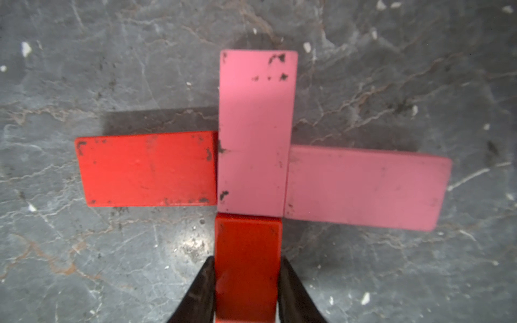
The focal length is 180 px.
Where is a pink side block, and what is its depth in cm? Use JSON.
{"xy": [363, 187], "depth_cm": 7.4}
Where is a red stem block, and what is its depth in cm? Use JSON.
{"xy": [248, 252], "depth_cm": 7.7}
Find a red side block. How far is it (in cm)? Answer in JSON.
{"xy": [148, 169], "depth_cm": 7.9}
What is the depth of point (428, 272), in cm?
9.3
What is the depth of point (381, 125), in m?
0.082
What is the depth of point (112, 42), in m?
0.084
